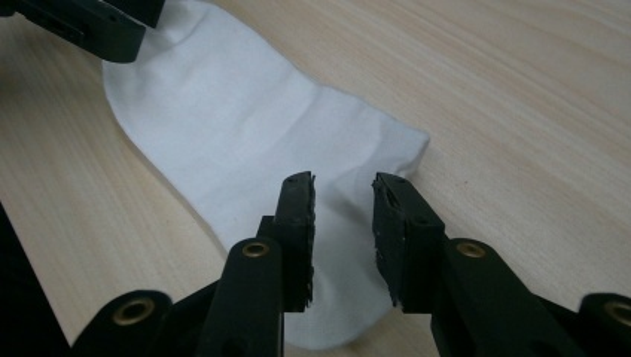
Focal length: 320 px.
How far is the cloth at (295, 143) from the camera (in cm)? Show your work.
Real size ≈ 8.6 cm
Opposite edges: (202, 216), (354, 98)
Size in the image = √((354 - 202)² + (216 - 98)²) = 192 px
Depth = focal length · real size / size in the image = 320 · 8.6 / 192 = 14.3 cm
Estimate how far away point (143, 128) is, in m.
0.162
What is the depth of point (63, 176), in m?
0.162
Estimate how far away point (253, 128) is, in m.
0.148
